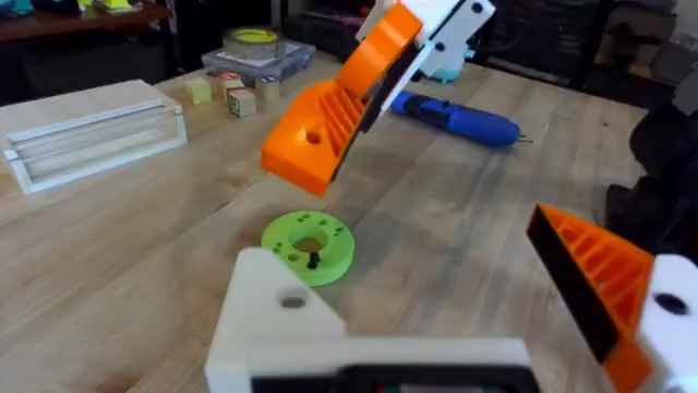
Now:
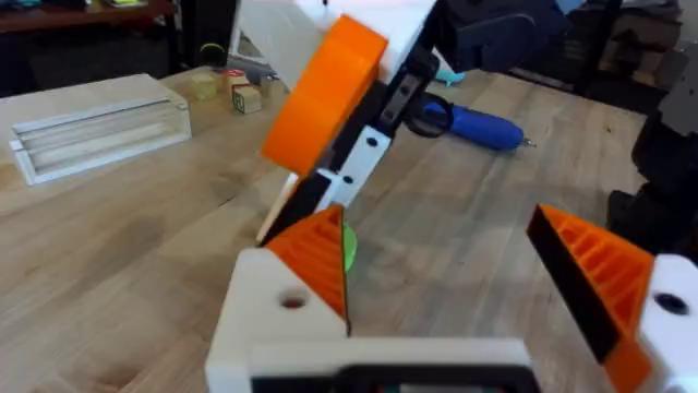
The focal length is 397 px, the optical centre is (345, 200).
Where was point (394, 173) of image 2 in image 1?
[391, 172]
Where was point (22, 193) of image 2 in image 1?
[18, 203]
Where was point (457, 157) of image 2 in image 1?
[454, 155]
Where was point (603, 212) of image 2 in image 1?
[601, 206]
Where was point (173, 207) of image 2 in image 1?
[170, 213]
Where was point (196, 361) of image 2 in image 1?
[196, 366]
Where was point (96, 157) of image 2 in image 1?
[92, 165]
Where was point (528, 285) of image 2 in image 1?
[527, 283]
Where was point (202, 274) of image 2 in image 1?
[200, 279]
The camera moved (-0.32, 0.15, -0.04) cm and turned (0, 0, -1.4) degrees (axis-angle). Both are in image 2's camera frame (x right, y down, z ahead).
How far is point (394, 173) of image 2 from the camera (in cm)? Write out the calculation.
Match in image 1: (391, 172)
Lens distortion: small
Corrected for the turn = (391, 172) rotated by (0, 0, 1.4) degrees = (392, 173)
Parallax in x = 392 - 394 = -2 px, too small to triangulate
Depth ~ 52.1 cm
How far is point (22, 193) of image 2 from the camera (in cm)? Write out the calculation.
Match in image 1: (18, 203)
Lens distortion: small
Corrected for the turn = (18, 203) rotated by (0, 0, 1.4) degrees = (18, 195)
Parallax in x = 18 - 22 = -4 px, too small to triangulate
Depth ~ 40.7 cm
